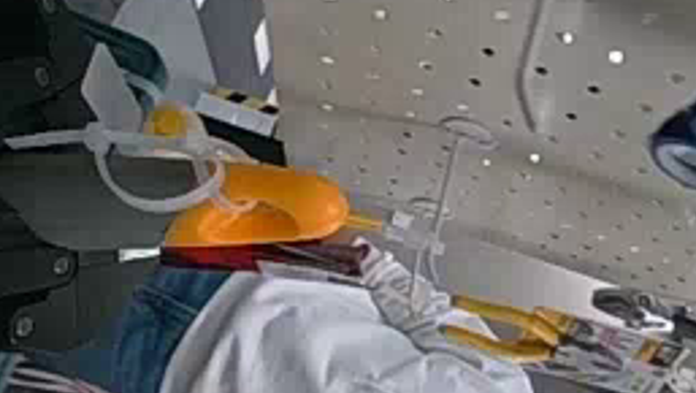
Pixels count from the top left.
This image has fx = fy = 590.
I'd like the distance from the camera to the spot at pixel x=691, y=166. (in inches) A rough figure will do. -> About 8 in
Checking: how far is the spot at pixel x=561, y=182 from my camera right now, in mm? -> About 397 mm
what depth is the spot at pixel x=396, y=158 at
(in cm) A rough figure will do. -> About 45 cm
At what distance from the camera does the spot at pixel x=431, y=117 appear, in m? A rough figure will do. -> About 0.38 m
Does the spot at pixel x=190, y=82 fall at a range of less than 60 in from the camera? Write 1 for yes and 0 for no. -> 0
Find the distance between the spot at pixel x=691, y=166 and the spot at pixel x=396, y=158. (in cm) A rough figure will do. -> About 26 cm
